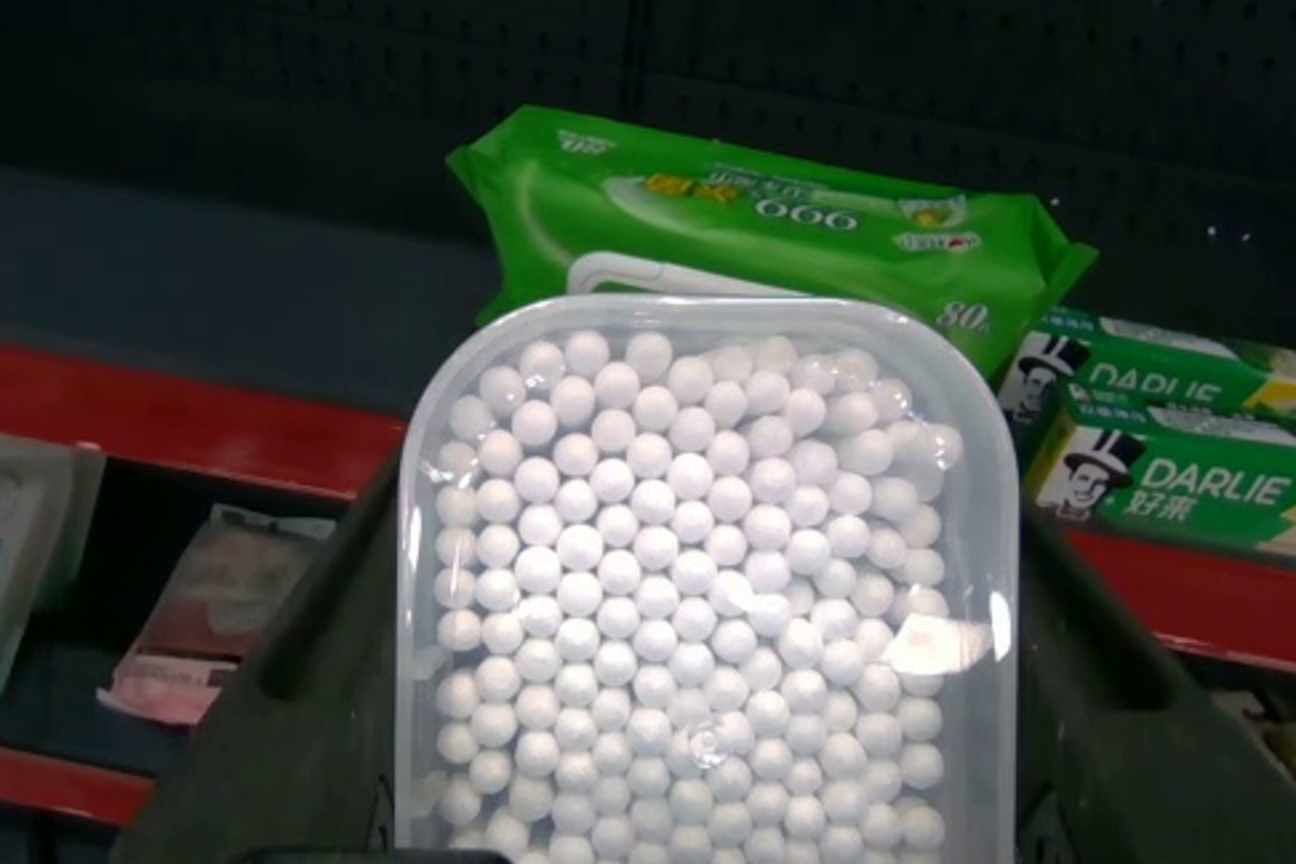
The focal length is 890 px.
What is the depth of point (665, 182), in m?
0.300
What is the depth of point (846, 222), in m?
0.292
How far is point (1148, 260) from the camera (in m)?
0.569
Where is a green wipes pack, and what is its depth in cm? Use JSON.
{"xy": [633, 209], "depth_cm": 28.5}
